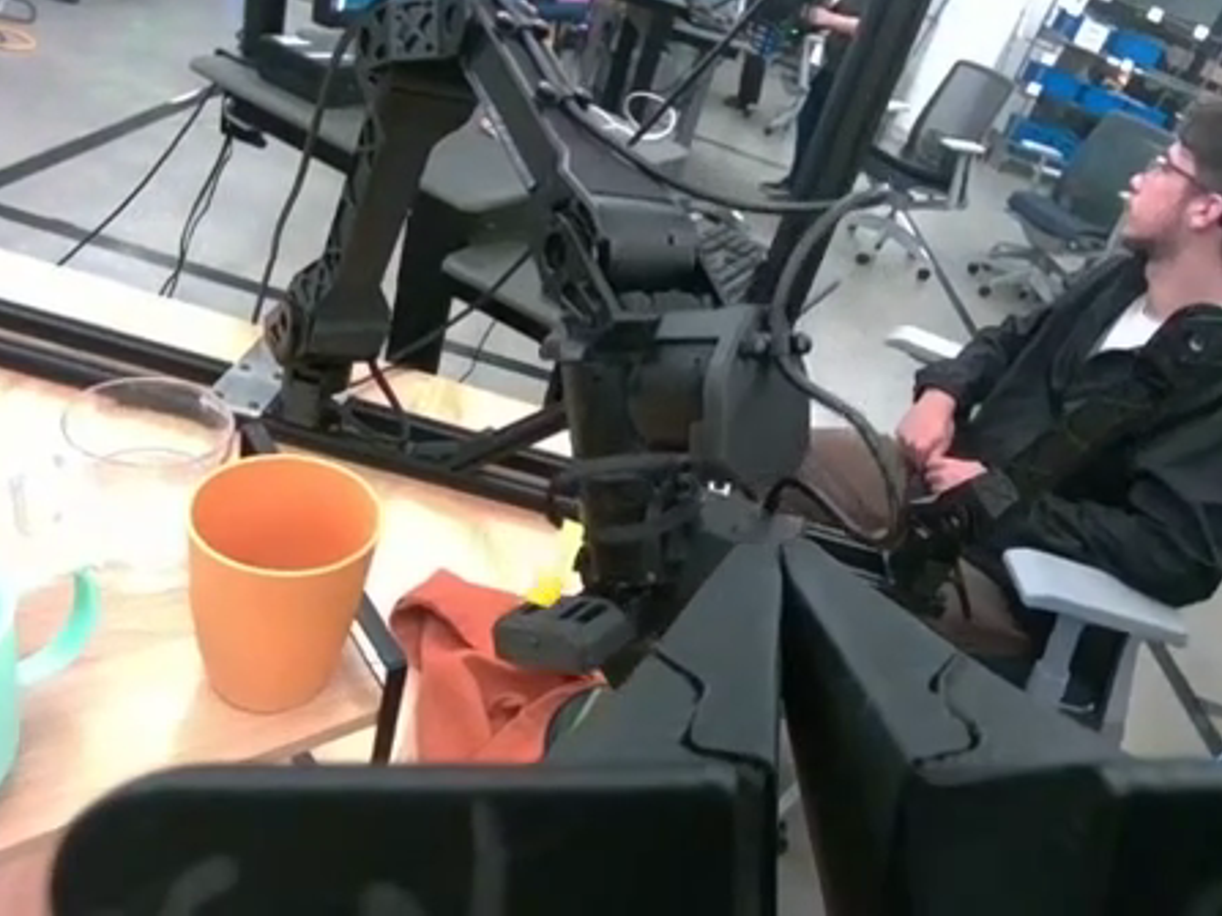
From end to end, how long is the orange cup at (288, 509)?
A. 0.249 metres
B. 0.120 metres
B
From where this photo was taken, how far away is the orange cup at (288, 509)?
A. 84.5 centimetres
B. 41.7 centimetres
B
